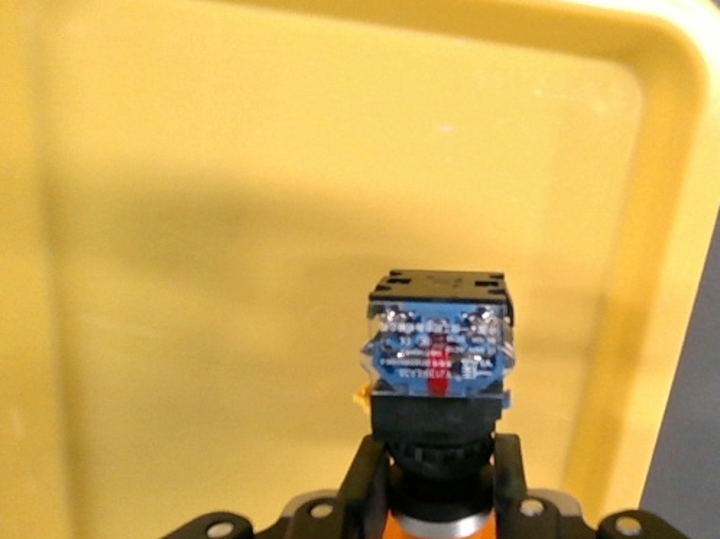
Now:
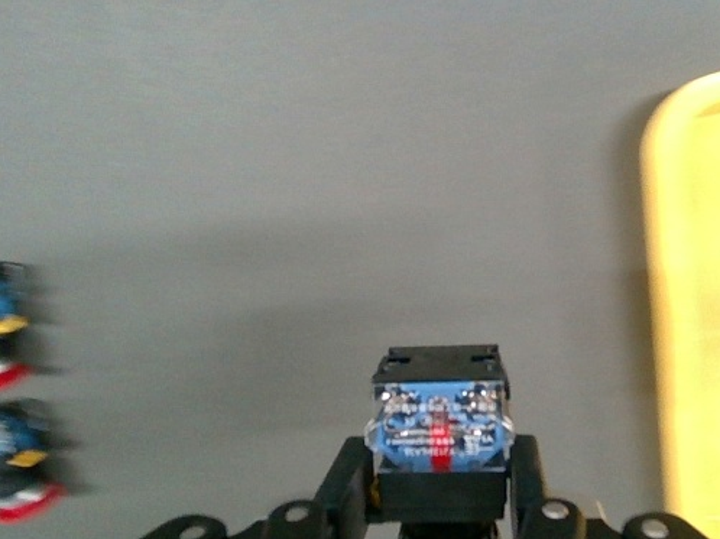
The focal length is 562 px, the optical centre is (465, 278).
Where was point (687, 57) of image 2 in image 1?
out of view
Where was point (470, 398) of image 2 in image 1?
moved
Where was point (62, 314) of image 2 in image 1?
out of view
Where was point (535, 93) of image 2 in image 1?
out of view
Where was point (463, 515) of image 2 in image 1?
moved
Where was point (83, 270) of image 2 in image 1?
out of view
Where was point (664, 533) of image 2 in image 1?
on the gripper
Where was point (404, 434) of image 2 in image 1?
moved
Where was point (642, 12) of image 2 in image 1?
out of view
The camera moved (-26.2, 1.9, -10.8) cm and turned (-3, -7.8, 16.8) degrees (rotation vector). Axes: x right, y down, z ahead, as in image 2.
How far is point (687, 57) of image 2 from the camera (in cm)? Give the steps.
Match in image 1: out of view, so can't triangulate
Depth ~ 29.9 cm
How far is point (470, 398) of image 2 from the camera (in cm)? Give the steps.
Match in image 1: it moved, so can't triangulate
Depth ~ 14.5 cm
